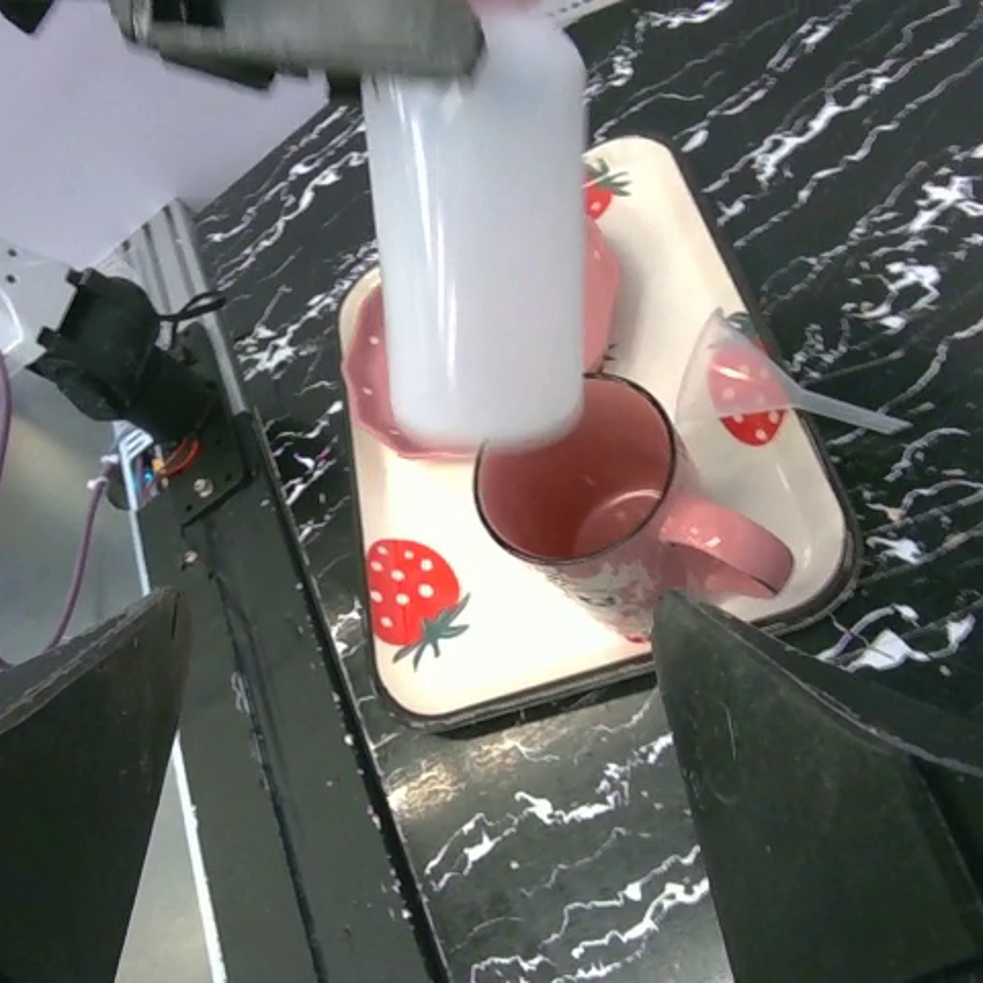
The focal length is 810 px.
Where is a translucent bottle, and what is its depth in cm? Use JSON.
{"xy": [474, 158], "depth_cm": 20.9}
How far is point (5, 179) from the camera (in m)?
0.77
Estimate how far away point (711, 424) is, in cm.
43.2
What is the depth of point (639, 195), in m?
0.52
